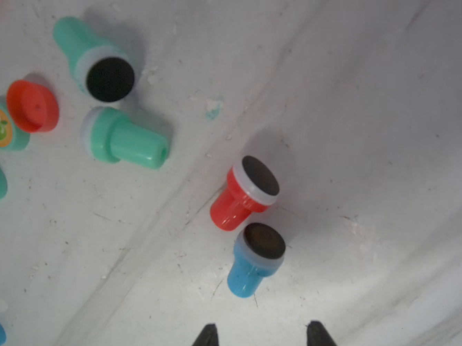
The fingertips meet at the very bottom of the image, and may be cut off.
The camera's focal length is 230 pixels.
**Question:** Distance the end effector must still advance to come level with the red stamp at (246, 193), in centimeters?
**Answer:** The red stamp at (246, 193): 3.2 centimeters.

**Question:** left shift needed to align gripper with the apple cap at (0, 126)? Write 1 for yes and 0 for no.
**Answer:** 1

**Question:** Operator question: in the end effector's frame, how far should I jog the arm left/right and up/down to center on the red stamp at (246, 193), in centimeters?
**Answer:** The gripper should go 0.8 centimeters left and 4.5 centimeters up.

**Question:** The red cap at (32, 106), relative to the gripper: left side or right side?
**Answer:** Left!

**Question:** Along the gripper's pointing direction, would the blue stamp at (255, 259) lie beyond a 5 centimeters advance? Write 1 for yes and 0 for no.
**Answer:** 0

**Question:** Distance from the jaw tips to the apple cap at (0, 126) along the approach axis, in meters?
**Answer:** 0.079 meters or so.

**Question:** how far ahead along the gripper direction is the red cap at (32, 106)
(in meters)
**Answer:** 0.084 meters forward.

